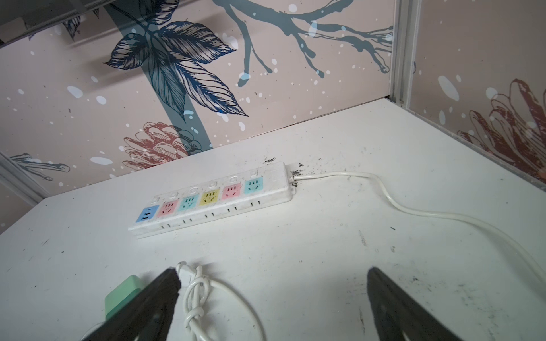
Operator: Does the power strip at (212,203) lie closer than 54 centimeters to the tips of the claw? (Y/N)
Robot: Y.
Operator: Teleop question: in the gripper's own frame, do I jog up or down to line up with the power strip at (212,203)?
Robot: Down.
